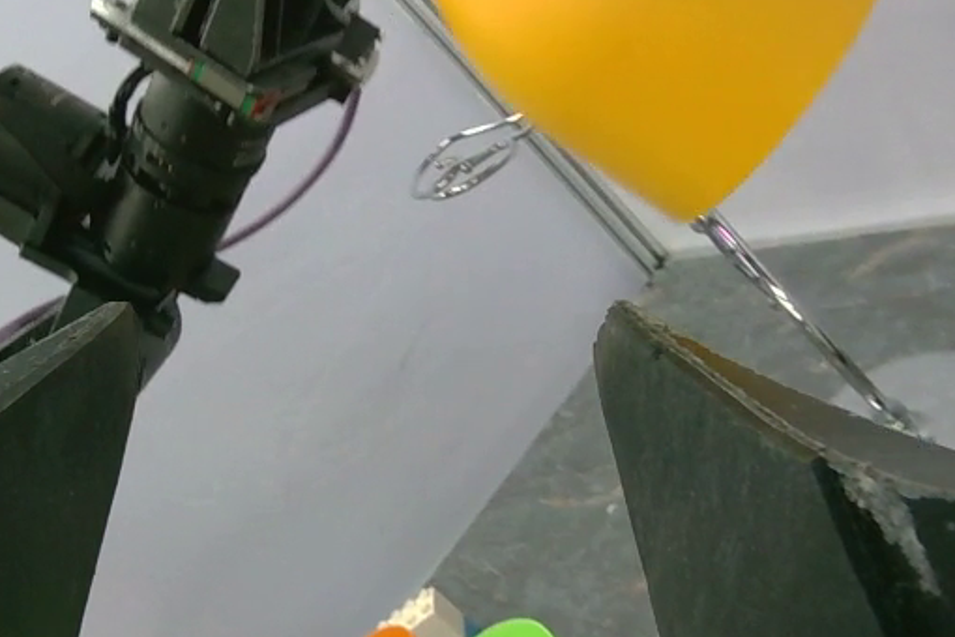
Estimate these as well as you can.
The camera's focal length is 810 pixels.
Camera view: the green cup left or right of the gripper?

right

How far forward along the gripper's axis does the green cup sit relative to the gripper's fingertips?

10 millimeters

